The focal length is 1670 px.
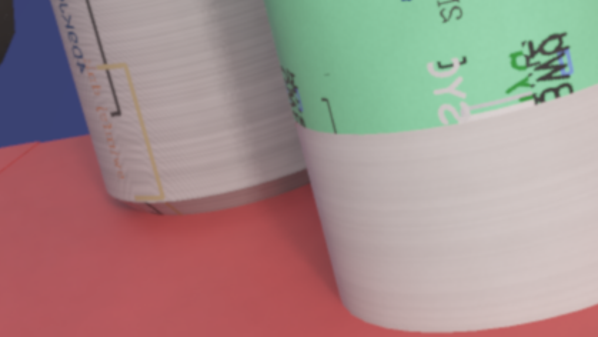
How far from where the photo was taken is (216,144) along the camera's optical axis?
0.417 m

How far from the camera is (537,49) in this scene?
0.969 ft

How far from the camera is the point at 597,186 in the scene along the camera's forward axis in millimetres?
304

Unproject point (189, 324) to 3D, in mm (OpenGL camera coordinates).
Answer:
(-23, -33, -352)

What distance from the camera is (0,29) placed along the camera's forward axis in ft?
2.526

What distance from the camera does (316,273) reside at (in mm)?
364

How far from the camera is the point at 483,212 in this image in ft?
0.994

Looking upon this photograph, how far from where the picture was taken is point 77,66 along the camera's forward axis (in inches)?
17.01

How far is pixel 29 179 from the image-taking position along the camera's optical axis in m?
0.513

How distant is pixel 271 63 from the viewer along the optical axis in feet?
1.363
